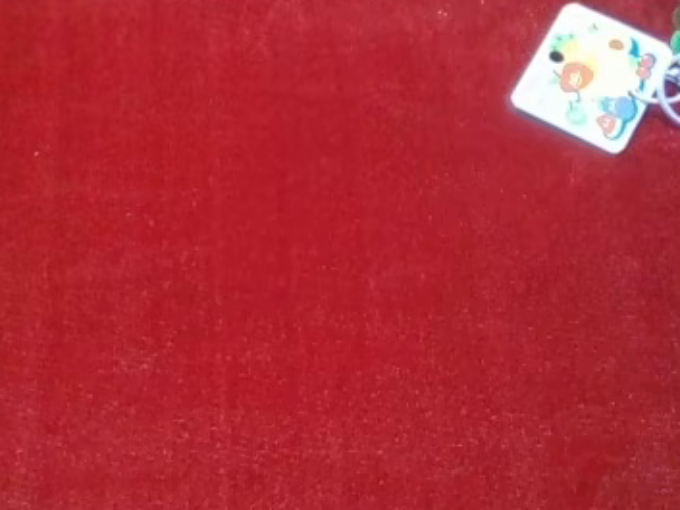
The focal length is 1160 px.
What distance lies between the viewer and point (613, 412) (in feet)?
1.329

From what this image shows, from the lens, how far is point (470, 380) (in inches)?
15.99

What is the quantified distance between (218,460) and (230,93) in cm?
15.6

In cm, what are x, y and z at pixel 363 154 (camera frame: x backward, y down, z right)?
(-45.3, -3.9, 0.9)

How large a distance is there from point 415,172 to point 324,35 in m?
0.076

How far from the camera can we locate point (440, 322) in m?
0.417

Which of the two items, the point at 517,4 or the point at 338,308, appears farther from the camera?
the point at 517,4

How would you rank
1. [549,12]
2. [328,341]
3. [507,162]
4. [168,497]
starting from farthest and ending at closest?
[549,12] → [507,162] → [328,341] → [168,497]

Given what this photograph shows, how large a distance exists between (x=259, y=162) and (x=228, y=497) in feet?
0.443

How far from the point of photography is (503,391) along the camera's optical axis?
40.5 cm

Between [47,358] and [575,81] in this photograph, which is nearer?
[47,358]

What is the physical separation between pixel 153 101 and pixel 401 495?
0.604ft

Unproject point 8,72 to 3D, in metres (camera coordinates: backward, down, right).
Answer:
(-0.458, -0.073, -0.131)

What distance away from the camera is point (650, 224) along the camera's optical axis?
44.9 centimetres

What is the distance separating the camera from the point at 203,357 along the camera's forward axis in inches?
15.72

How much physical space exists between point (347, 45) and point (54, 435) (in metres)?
0.203

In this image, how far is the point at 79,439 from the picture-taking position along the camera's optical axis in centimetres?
37.8

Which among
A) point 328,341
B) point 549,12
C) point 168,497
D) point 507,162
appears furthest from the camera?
point 549,12

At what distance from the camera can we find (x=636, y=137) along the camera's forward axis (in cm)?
47.1

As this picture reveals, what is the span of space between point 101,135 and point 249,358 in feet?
0.365

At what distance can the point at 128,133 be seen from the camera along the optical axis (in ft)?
1.467

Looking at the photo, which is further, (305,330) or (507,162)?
(507,162)

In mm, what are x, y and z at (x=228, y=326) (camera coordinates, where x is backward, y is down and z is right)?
(-407, 25, -39)
